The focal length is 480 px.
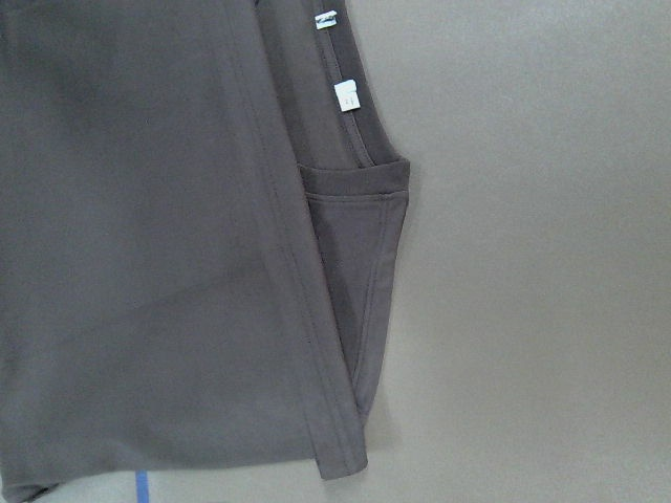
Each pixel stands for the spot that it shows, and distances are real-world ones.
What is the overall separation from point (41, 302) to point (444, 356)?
0.991ft

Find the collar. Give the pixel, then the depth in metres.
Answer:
(350, 178), 0.299 metres

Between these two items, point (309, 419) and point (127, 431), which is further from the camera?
point (127, 431)

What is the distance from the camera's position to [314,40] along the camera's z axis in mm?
312

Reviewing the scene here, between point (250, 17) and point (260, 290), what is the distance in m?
0.184

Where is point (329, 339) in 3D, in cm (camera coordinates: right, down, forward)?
(-0.4, 5.5, 30.2)

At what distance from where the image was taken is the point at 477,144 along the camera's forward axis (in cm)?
28.4

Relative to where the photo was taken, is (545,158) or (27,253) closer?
(545,158)

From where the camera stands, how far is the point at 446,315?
284mm

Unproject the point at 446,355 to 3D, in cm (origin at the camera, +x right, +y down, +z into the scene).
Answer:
(6.4, 6.2, 28.3)

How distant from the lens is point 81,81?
1.211ft

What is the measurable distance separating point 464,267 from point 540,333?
54 millimetres

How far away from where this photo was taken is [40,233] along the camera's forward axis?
374mm

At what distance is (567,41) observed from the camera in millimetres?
272

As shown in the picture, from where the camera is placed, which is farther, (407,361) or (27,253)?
(27,253)

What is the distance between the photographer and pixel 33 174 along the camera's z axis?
1.246ft

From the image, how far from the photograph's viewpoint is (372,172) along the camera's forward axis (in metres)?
0.296

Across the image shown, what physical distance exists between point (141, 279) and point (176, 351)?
5.8cm
